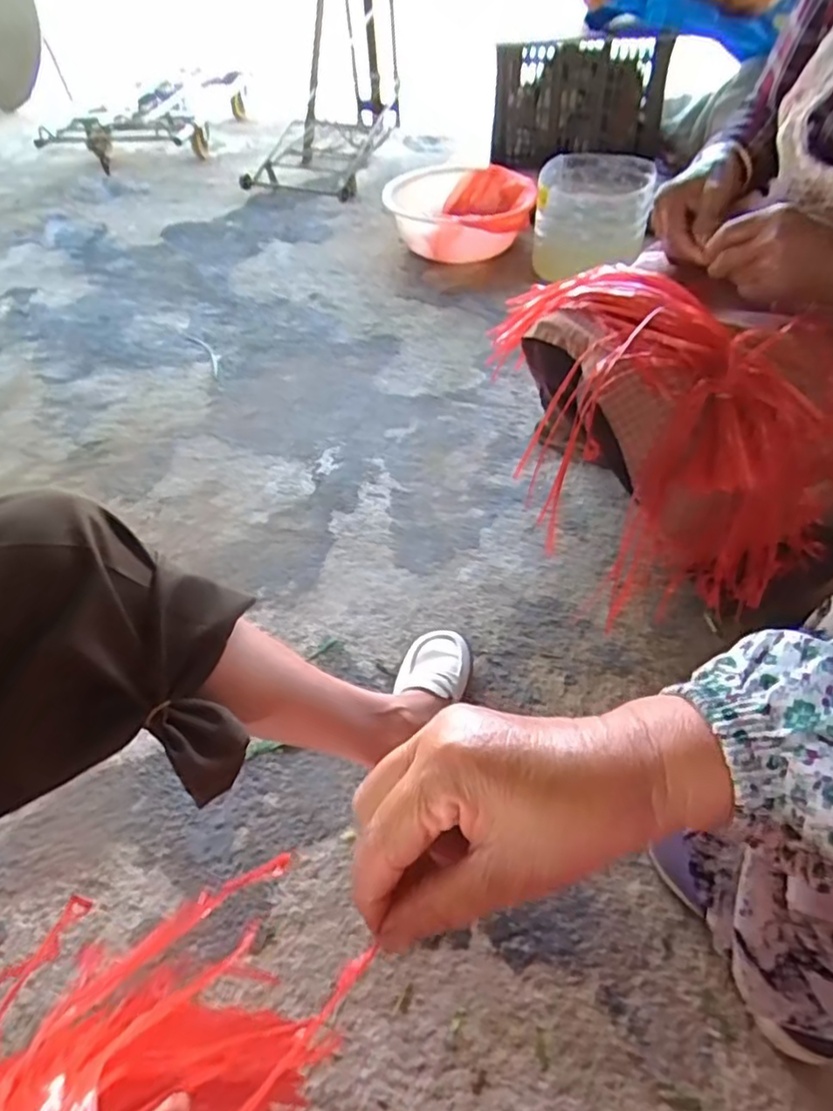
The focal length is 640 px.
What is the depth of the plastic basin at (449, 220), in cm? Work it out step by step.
Edge pixels: (382, 203), (535, 200)
Physical size ≈ 36.6 cm
Size in pixels = sqrt((535 - 382)^2 + (203 - 200)^2) = 153 px
Distance = focal length * physical size / size in pixels = 640 * 36.6 / 153 = 153.1 cm
